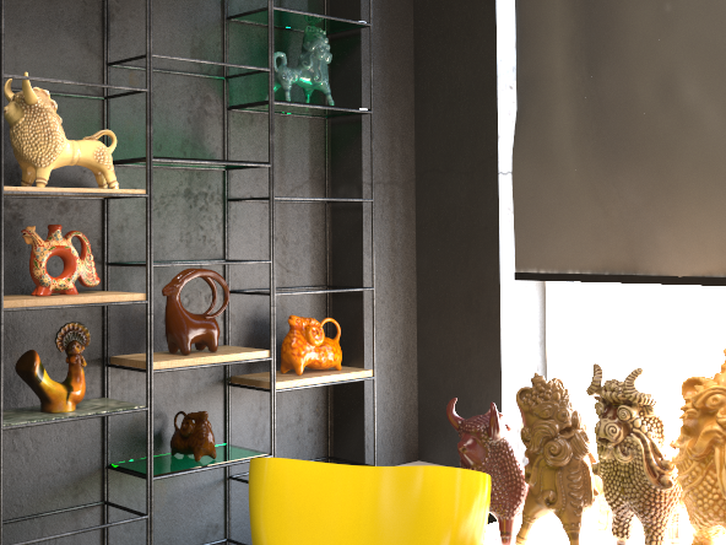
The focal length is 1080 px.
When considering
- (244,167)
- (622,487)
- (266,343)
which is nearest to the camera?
(622,487)

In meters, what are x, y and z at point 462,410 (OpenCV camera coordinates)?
(0.39, 0.53, 4.27)

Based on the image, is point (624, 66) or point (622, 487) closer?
point (622, 487)

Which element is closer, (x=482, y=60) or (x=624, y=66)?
(x=624, y=66)

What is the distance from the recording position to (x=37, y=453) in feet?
11.5

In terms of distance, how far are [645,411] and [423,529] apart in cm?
72

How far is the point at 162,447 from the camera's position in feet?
12.5

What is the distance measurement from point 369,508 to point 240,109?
1.74m

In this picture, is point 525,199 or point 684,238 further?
point 525,199

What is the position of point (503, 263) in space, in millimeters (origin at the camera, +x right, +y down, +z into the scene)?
(533, -36, 4122)

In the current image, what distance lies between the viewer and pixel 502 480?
3328 mm

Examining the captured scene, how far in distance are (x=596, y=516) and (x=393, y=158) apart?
1572 millimetres

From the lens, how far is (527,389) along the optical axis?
3.22 m

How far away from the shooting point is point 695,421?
9.16 feet

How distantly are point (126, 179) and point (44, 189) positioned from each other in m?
0.51

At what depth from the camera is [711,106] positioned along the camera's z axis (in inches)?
135

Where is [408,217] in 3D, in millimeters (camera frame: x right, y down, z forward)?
(187, -222, 4392)

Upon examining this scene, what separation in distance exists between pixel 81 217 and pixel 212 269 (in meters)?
0.56

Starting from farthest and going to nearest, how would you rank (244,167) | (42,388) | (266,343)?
(266,343) > (244,167) > (42,388)

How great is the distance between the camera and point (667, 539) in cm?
343

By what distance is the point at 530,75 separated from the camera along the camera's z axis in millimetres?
3976

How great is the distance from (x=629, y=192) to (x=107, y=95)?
1.80 meters

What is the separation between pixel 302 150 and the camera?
13.9 feet
